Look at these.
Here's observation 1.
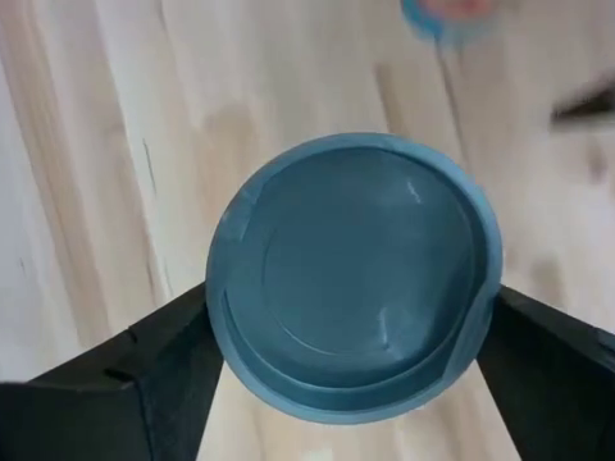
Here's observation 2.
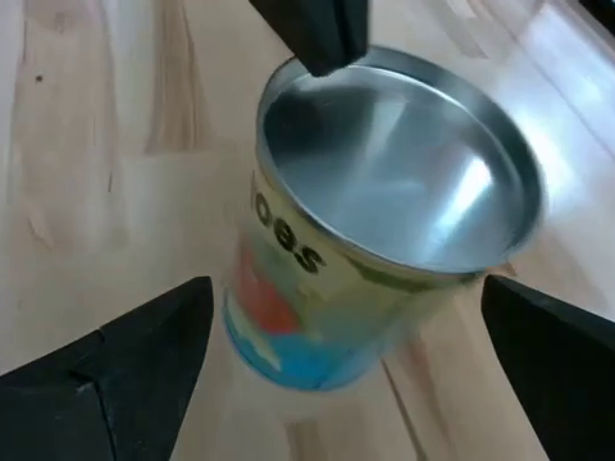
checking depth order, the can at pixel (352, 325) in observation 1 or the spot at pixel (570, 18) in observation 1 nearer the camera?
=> The can at pixel (352, 325) in observation 1.
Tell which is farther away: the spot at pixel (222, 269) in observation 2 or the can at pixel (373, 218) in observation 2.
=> The spot at pixel (222, 269) in observation 2.
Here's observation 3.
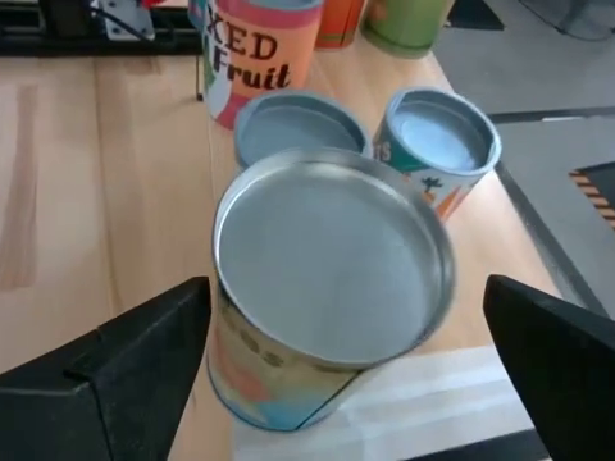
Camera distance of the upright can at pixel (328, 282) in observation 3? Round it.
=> 4 in.
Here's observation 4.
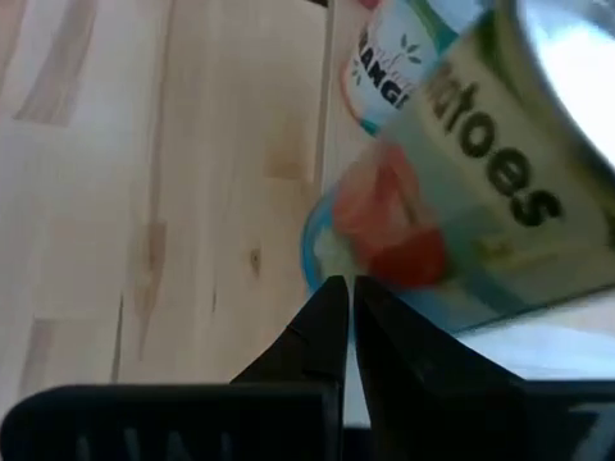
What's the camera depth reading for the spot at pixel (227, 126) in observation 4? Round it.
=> 13 in.
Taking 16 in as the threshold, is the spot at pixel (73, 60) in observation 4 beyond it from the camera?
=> No.
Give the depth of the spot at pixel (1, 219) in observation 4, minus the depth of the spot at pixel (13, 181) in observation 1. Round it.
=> -2 in.
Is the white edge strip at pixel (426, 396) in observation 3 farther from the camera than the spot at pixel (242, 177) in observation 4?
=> No.
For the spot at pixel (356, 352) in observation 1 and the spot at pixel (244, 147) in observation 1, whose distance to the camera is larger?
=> The spot at pixel (244, 147) in observation 1.
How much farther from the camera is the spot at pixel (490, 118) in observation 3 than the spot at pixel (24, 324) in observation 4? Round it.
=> 70 in.
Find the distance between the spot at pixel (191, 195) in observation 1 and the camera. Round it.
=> 12 in.
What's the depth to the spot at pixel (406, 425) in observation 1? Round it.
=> 11 in.
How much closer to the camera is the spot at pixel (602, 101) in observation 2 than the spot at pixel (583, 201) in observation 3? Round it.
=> 59 in.
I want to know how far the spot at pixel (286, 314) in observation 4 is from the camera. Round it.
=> 11 in.
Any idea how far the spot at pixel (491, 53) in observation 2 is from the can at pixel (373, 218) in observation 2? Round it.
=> 12 in.
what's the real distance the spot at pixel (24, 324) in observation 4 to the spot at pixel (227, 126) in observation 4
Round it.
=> 8 in.
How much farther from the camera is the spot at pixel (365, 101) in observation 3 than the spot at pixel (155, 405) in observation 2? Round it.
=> 9 in.
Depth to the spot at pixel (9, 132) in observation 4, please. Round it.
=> 11 in.
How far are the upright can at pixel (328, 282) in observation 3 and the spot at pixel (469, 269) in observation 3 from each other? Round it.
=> 6 in.
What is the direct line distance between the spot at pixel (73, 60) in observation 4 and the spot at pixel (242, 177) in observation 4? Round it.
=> 6 in.
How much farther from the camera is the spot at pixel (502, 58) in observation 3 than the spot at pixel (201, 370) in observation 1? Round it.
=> 90 in.
